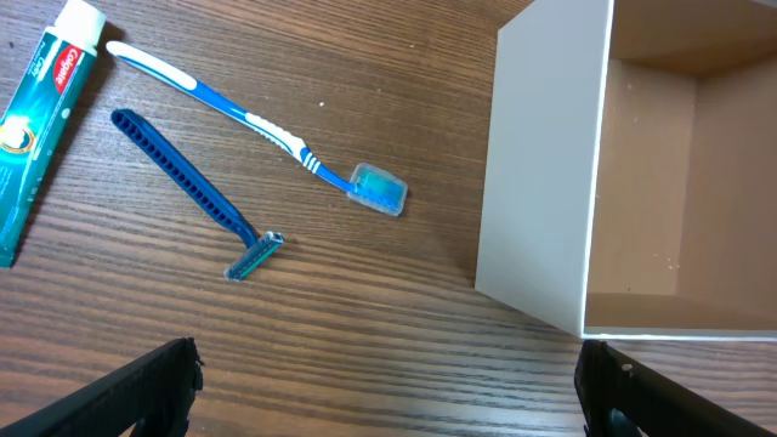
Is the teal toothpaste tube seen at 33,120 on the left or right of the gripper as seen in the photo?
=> left
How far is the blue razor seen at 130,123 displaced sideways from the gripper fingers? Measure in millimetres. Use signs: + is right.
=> -142
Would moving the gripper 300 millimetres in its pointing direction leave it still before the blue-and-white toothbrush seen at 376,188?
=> No
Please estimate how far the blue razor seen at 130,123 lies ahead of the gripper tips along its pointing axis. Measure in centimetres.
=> 14.5
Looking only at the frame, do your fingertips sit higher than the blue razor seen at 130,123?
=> No
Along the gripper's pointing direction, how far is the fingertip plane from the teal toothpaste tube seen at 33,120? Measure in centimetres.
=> 12.6
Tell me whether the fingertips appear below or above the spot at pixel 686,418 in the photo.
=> Above
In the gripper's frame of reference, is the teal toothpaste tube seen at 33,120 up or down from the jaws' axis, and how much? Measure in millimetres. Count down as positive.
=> -31
